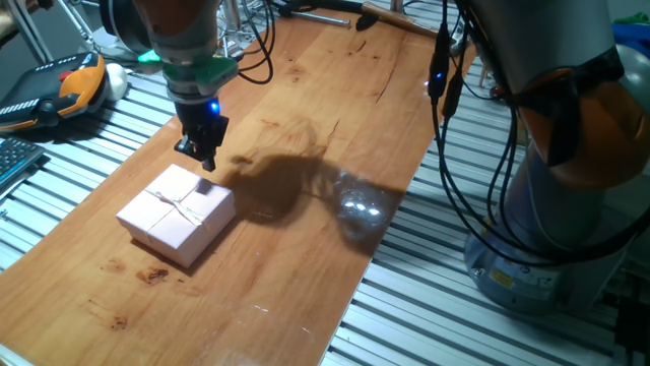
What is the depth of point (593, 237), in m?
0.656
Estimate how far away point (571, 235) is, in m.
0.651
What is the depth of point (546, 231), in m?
0.658
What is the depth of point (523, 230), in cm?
67.9
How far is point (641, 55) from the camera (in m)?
0.544
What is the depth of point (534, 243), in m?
0.676
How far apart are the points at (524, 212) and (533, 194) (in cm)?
2.9
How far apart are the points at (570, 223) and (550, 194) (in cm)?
4.6
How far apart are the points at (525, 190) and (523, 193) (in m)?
0.005
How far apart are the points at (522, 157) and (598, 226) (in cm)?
13.9
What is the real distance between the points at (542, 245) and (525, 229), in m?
0.032
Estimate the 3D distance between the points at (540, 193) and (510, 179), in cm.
5.2
